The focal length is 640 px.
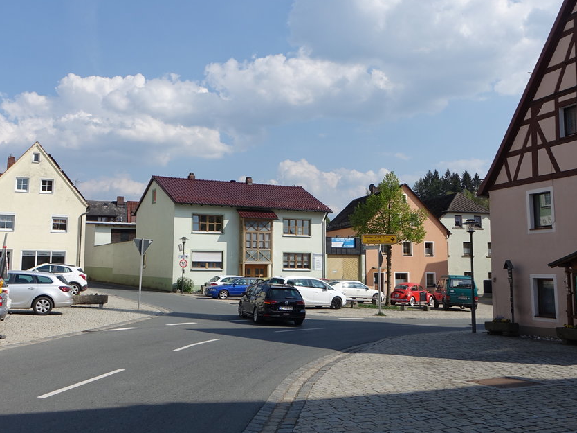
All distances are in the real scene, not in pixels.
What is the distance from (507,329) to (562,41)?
9.36 meters

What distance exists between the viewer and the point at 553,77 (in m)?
20.4

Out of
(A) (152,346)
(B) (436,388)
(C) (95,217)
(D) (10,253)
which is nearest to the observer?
(B) (436,388)

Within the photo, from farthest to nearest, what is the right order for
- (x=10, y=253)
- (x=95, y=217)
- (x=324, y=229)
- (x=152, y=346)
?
1. (x=95, y=217)
2. (x=324, y=229)
3. (x=10, y=253)
4. (x=152, y=346)

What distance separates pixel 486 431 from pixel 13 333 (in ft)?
48.0

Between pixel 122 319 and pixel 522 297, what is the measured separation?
1449 centimetres

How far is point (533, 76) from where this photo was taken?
68.6 feet

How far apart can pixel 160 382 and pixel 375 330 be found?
14341 mm

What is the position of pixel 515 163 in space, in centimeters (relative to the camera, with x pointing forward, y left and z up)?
(2177, -773, 182)

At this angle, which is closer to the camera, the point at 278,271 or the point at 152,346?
the point at 152,346

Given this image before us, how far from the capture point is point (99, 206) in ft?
240

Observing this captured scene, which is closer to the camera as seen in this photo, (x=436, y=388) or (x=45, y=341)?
(x=436, y=388)

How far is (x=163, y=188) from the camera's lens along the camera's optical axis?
5154 centimetres

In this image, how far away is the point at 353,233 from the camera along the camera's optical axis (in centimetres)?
6248

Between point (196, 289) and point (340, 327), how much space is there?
25.8 meters

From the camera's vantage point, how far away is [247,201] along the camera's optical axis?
5289cm

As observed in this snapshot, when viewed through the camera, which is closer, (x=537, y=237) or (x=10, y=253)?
(x=537, y=237)

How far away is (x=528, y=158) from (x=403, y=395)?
1344cm

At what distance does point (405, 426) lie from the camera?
8.00m

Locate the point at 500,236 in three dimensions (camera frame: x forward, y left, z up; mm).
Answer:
(22141, -7301, -684)

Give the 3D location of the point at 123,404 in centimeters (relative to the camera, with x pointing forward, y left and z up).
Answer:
(876, 224, -255)

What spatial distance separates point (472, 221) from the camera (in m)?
22.3

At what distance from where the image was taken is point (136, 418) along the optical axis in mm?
7977
